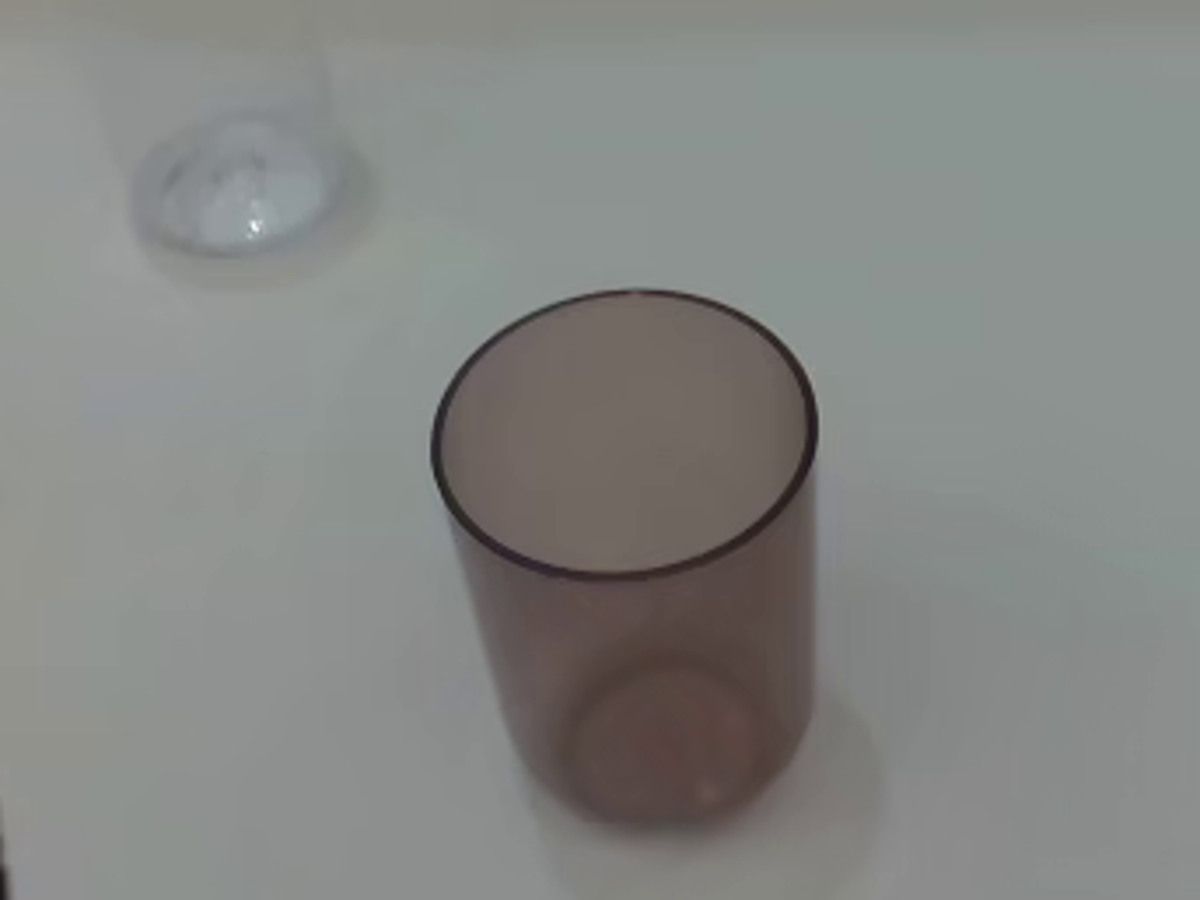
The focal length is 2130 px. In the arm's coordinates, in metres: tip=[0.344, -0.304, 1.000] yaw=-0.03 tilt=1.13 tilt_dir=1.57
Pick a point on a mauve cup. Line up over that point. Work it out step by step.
Mauve cup: at (624, 442)
Where the gripper would land: below the picture
Error right in the picture ≈ -0.032 m
Error up in the picture ≈ 0.206 m
Picture right, in the arm's axes = (cos(yaw), sin(yaw)) = (cos(-0.03), sin(-0.03)) = (1.000, -0.030)
Picture up, in the arm's axes = (-sin(yaw), cos(yaw)) = (0.030, 1.000)
Move = error right * picture right + error up * picture up = -0.032 * (1.000, -0.030) + 0.206 * (0.030, 1.000) = (-0.026, 0.207) m
Target = tip + move = (0.344, -0.304) + (-0.026, 0.207) = (0.318, -0.097) m
Length of the move = sqrt((-0.026)^2 + 0.207^2) = 0.209 m
Already lined up (within 0.02 m)? 0.209 >= 0.02, so no
